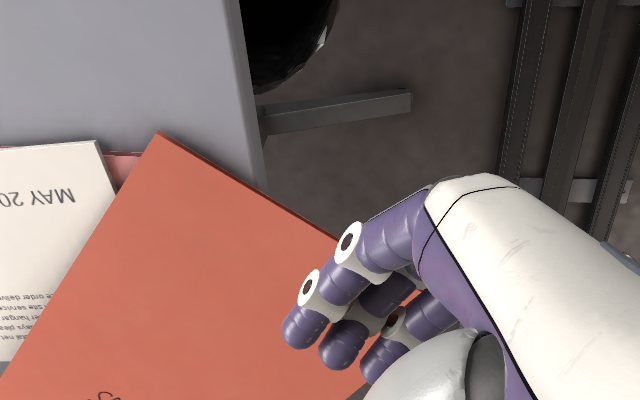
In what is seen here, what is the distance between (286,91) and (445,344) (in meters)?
1.06

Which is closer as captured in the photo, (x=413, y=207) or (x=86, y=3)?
(x=413, y=207)

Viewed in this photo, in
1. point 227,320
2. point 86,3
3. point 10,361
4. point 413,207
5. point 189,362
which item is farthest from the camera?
point 10,361

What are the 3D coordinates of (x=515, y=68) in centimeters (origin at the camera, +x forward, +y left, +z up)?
(101.3, -35.8, 24.1)

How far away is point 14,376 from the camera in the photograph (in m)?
0.45

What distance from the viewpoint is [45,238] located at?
385mm

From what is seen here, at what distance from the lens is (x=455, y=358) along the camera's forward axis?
0.10 meters

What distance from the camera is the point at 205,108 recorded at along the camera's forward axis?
1.072 feet

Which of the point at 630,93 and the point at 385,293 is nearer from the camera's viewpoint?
the point at 385,293

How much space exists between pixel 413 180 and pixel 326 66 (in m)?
0.32

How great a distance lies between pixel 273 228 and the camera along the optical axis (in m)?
0.36

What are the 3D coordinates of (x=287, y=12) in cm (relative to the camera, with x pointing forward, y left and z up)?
(93.4, 5.5, 31.7)

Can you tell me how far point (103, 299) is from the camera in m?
0.40

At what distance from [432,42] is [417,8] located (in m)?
0.07

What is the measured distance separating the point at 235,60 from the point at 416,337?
0.19 metres

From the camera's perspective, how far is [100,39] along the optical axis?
0.31 metres

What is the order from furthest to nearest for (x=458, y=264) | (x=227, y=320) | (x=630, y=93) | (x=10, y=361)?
(x=630, y=93) > (x=10, y=361) > (x=227, y=320) > (x=458, y=264)

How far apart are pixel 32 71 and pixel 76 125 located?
0.127 ft

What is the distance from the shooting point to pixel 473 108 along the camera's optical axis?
1105 millimetres

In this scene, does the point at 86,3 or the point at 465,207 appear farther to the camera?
the point at 86,3

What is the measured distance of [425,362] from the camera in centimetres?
9.9

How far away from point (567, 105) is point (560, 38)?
12.7cm

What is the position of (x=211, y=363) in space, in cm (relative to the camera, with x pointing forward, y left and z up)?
(43.8, 8.6, -12.9)
